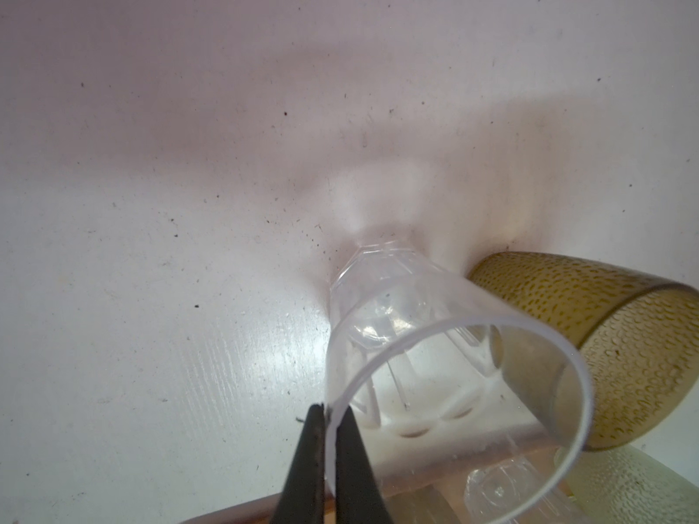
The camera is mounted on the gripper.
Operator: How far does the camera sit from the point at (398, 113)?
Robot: Somewhere near 0.146 m.
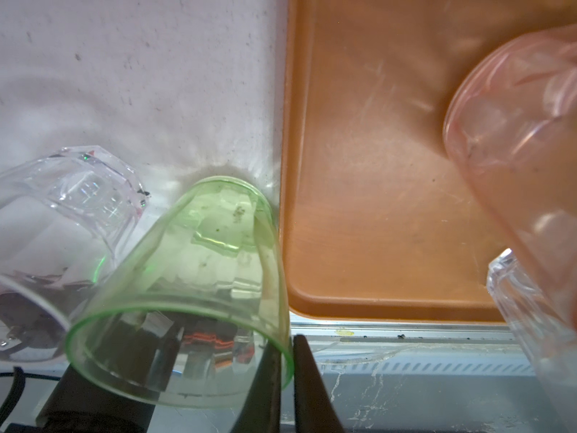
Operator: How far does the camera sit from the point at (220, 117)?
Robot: Somewhere near 0.109 m.
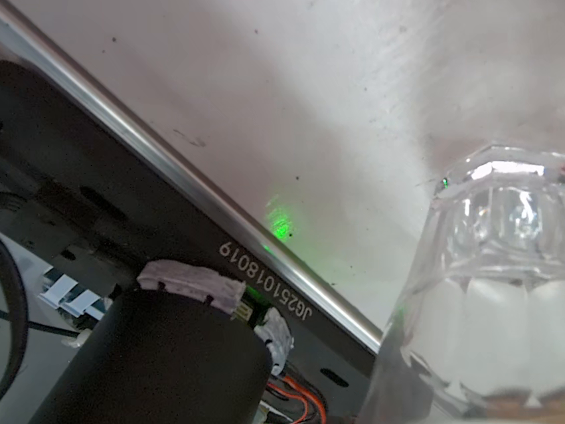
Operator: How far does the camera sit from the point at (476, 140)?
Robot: Somewhere near 0.106 m.
